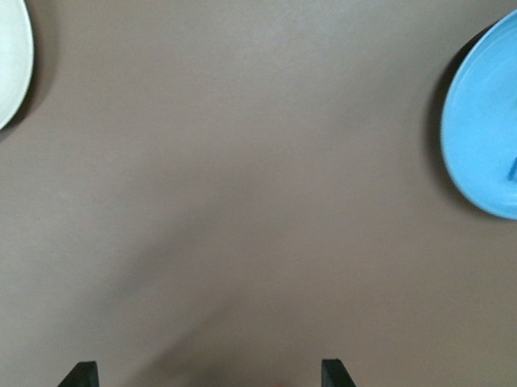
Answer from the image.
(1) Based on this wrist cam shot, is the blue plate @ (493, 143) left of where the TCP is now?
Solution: No
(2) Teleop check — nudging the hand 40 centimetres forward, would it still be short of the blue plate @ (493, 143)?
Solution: No
